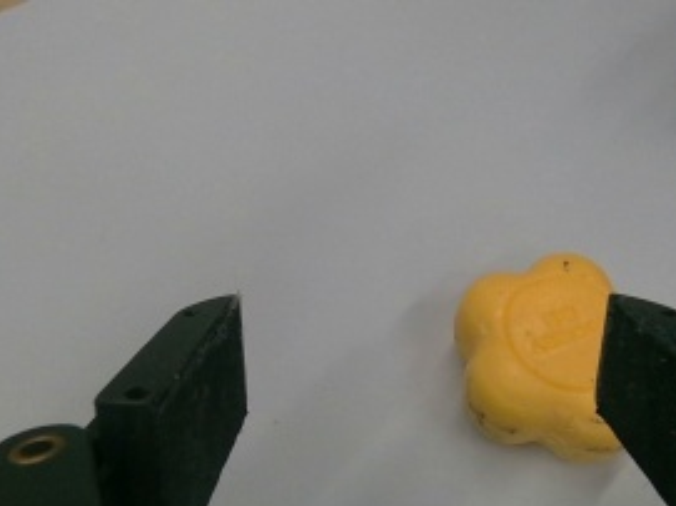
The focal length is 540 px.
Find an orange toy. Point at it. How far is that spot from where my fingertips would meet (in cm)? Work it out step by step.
Where the fingertips would meet: at (410, 335), depth: about 11.4 cm
Orange toy: at (527, 357), depth: about 15.3 cm
Ahead = object depth - fingertip depth = 15.3 - 11.4 = 3.9 cm
Right of the fingertips: about 3.7 cm
Down from the fingertips: about 0.9 cm
Total distance = sqrt(ahead^2 + right^2 + down^2) = sqrt(3.9^2 + 3.7^2 + 0.9^2) = 5.5 cm
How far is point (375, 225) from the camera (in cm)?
22.4
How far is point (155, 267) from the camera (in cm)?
21.6
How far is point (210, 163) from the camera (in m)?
0.246
